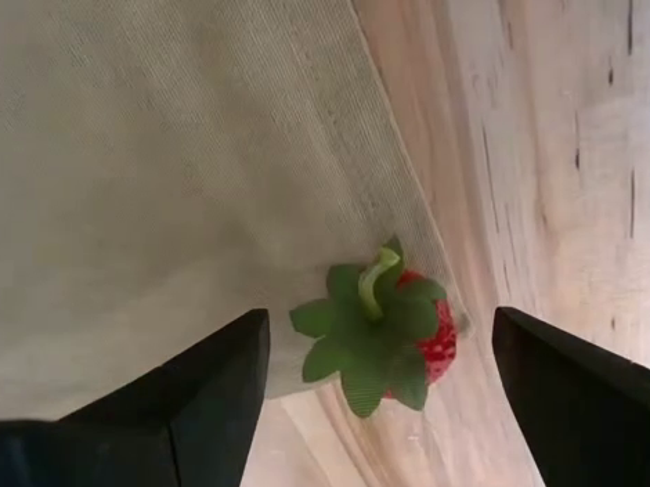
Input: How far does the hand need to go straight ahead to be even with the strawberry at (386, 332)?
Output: Roughly 6 millimeters
